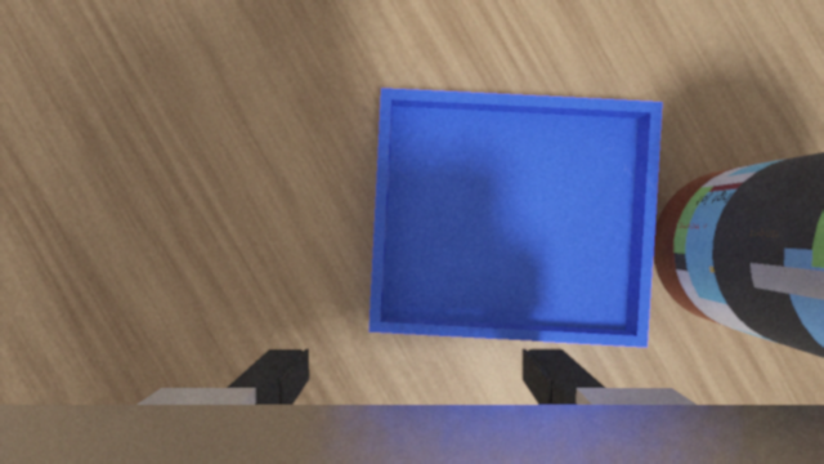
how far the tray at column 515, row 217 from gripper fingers 7.4 cm
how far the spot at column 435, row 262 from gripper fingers 4.6 cm
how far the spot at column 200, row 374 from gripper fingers 10.1 cm
